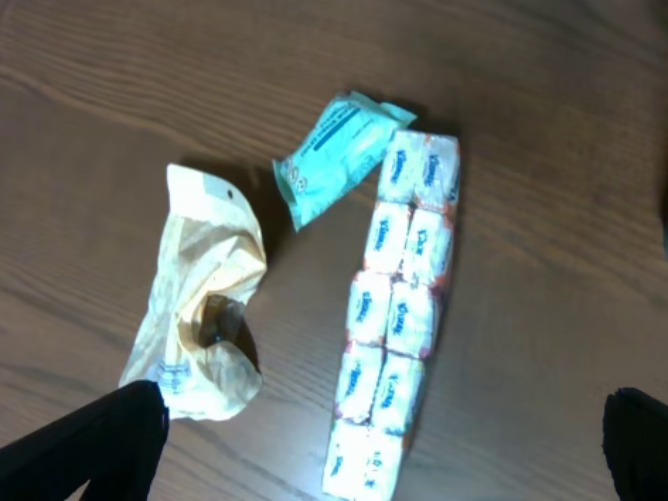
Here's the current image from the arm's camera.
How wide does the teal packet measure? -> 5.5 cm.
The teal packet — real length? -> 11.3 cm.
